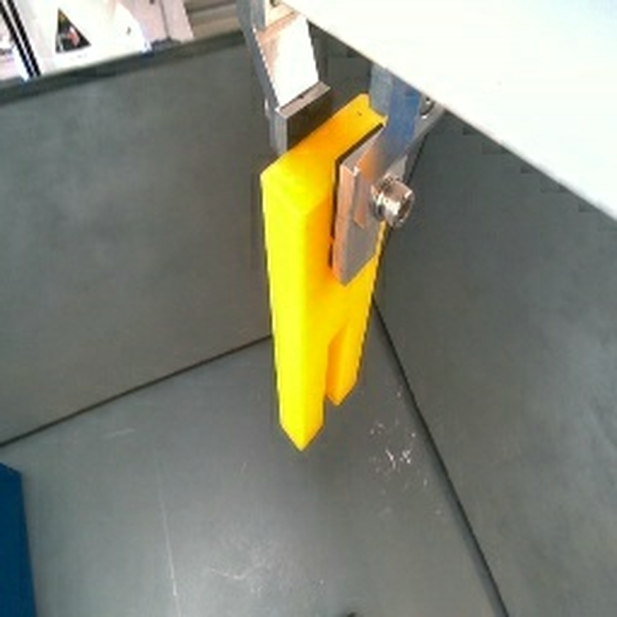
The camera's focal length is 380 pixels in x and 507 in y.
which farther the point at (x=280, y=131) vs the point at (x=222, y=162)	point at (x=222, y=162)
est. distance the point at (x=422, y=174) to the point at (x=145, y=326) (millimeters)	304
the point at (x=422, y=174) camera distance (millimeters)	396
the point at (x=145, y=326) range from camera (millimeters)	361
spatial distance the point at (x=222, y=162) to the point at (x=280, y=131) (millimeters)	234
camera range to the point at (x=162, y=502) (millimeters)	337
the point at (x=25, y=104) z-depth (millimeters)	302
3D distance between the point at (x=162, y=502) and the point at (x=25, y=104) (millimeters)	275
